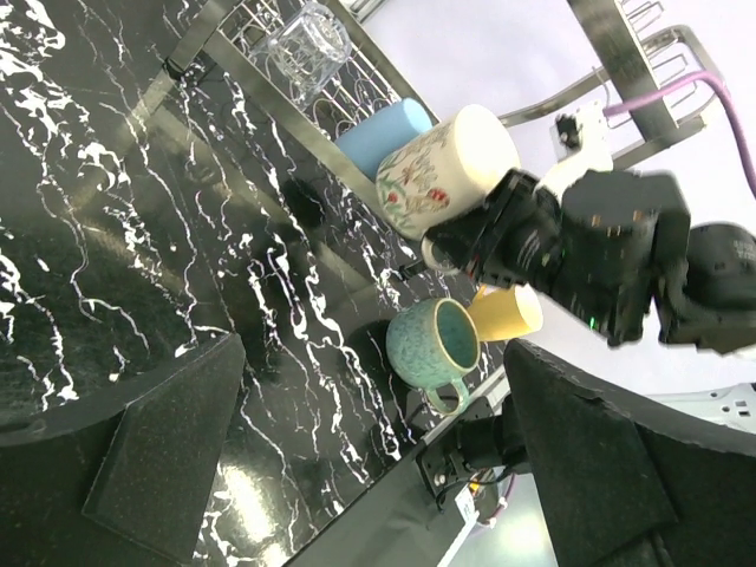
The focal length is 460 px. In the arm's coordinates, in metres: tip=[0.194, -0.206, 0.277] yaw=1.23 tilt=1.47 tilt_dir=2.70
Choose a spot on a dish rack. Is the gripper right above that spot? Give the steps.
Dish rack: pixel (273, 99)
Spot straight below the gripper: (89, 461)
Error right in the image: about 0.042 m
Error up in the image: about 0.363 m
Image right, in the arm's axes = (cos(yaw), sin(yaw)) = (cos(1.23), sin(1.23)) = (0.334, 0.942)
Image up, in the arm's axes = (-sin(yaw), cos(yaw)) = (-0.942, 0.334)
Move = error right * image right + error up * image up = 0.042 * (0.334, 0.942) + 0.363 * (-0.942, 0.334) = (-0.328, 0.161) m
New position = tip + move = (0.194, -0.206) + (-0.328, 0.161) = (-0.134, -0.045) m
Length of the move = sqrt((-0.328)^2 + 0.161^2) = 0.365 m
Lined up (within 0.02 m)? 0.365 >= 0.02, so no
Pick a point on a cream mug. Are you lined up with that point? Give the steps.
Cream mug: pixel (449, 171)
Spot straight below the gripper: (89, 461)
Error right in the image: about 0.162 m
Error up in the image: about 0.250 m
Image right, in the arm's axes = (cos(yaw), sin(yaw)) = (cos(1.23), sin(1.23)) = (0.334, 0.942)
Image up, in the arm's axes = (-sin(yaw), cos(yaw)) = (-0.942, 0.334)
Move = error right * image right + error up * image up = 0.162 * (0.334, 0.942) + 0.250 * (-0.942, 0.334) = (-0.181, 0.236) m
New position = tip + move = (0.194, -0.206) + (-0.181, 0.236) = (0.013, 0.030) m
Length of the move = sqrt((-0.181)^2 + 0.236^2) = 0.297 m
Lined up (within 0.02 m)? 0.297 >= 0.02, so no
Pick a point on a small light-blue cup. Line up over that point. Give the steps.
Small light-blue cup: pixel (384, 132)
Spot straight below the gripper: (89, 461)
Error right in the image: about 0.152 m
Error up in the image: about 0.357 m
Image right, in the arm's axes = (cos(yaw), sin(yaw)) = (cos(1.23), sin(1.23)) = (0.334, 0.942)
Image up, in the arm's axes = (-sin(yaw), cos(yaw)) = (-0.942, 0.334)
Move = error right * image right + error up * image up = 0.152 * (0.334, 0.942) + 0.357 * (-0.942, 0.334) = (-0.286, 0.262) m
New position = tip + move = (0.194, -0.206) + (-0.286, 0.262) = (-0.092, 0.056) m
Length of the move = sqrt((-0.286)^2 + 0.262^2) = 0.388 m
Already lined up (within 0.02 m)? 0.388 >= 0.02, so no
